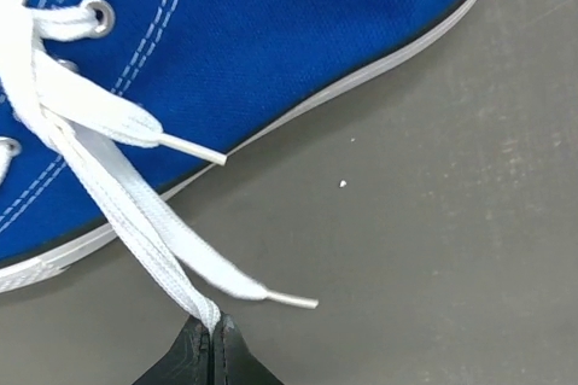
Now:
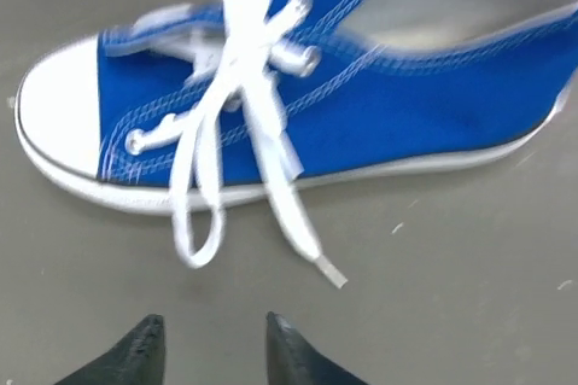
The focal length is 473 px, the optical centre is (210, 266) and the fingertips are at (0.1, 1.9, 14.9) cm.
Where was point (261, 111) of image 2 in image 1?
[78, 111]
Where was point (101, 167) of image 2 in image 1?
out of view
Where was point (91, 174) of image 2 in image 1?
out of view
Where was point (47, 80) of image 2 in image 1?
out of view
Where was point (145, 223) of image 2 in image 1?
[36, 291]
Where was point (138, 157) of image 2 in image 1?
out of view
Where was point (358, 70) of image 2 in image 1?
out of view
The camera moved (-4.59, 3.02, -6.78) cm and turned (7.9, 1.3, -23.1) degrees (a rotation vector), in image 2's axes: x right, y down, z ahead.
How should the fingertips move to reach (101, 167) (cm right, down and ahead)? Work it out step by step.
Same point in image 1: out of view, so can't triangulate
Depth by eye ≈ 22.8 cm
Right of the camera = (x − centre x) × depth ÷ focal length = (101 − 210) × 22.8 ÷ 473 = -5.3 cm
Down from the camera = (y − centre y) × depth ÷ focal length = (167 − 266) × 22.8 ÷ 473 = -4.8 cm
Offset = (right, down, depth) − fingertips = (-5.3, -4.8, 22.8) − (0.1, 1.9, 14.9) = (-5.4, -6.7, 7.9) cm
Between the fingers? no
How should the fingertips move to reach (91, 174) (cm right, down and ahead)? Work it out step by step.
Same point in image 1: out of view, so can't triangulate
Depth by eye ≈ 23.2 cm
Right of the camera = (x − centre x) × depth ÷ focal length = (91 − 210) × 23.2 ÷ 473 = -5.8 cm
Down from the camera = (y − centre y) × depth ÷ focal length = (174 − 266) × 23.2 ÷ 473 = -4.5 cm
Offset = (right, down, depth) − fingertips = (-5.8, -4.5, 23.2) − (0.1, 1.9, 14.9) = (-5.9, -6.4, 8.3) cm
Between the fingers? no
